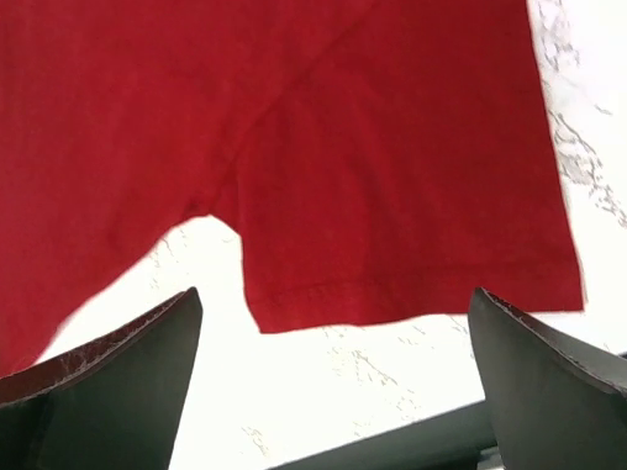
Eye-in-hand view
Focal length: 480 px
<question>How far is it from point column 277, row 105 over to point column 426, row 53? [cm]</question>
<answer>~8.4 centimetres</answer>
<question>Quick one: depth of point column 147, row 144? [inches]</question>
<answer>~12.1 inches</answer>
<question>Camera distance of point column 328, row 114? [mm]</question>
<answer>~251 millimetres</answer>
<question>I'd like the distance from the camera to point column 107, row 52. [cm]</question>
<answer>~30.6 centimetres</answer>
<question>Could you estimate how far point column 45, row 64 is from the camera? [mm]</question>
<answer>~330 millimetres</answer>
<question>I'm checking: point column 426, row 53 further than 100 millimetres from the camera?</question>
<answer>Yes</answer>
